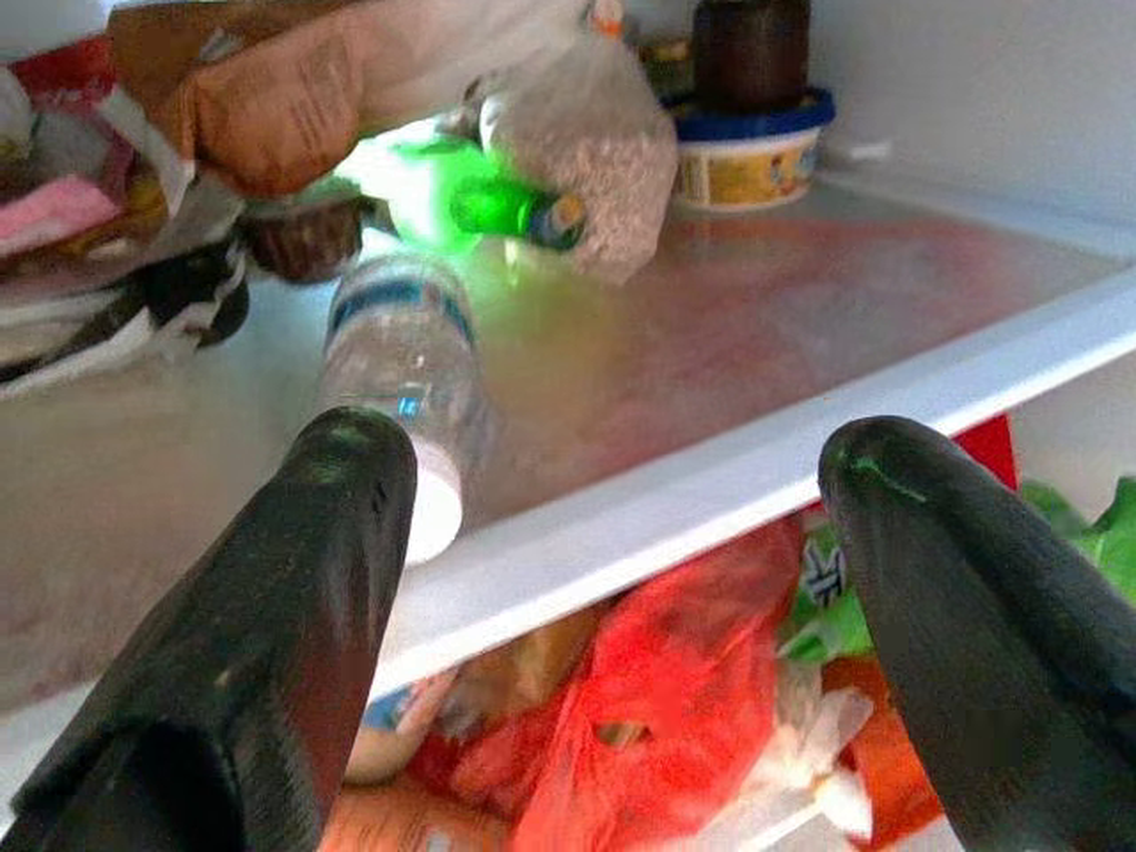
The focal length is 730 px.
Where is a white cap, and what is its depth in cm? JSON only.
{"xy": [435, 522], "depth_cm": 15.9}
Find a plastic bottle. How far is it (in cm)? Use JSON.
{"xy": [400, 355], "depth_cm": 20.1}
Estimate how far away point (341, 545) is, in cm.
7.0
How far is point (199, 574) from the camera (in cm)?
6.4
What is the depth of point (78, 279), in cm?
31.2
